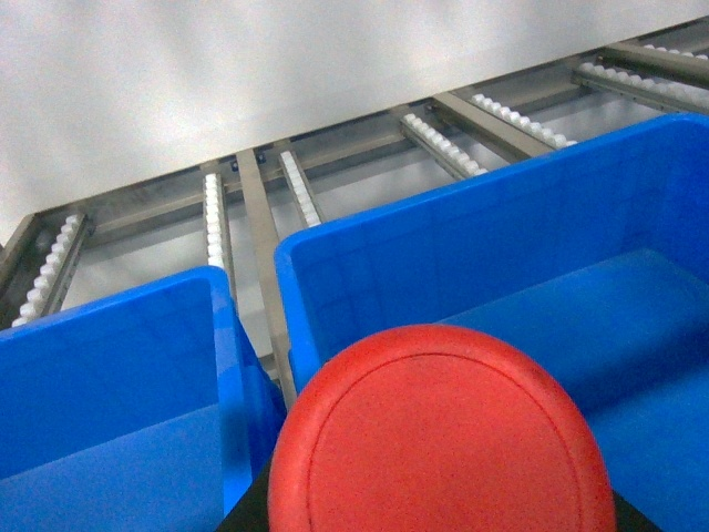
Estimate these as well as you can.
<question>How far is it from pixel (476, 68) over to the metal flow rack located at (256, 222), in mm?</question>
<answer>658 millimetres.</answer>
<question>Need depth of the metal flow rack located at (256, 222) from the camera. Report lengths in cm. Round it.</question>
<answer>72 centimetres.</answer>
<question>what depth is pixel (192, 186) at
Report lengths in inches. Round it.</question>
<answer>38 inches.</answer>
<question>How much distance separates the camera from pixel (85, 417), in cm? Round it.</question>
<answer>41 centimetres.</answer>
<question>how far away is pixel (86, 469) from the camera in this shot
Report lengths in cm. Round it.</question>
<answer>42 centimetres.</answer>
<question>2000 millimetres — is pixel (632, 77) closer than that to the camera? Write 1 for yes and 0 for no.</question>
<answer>1</answer>
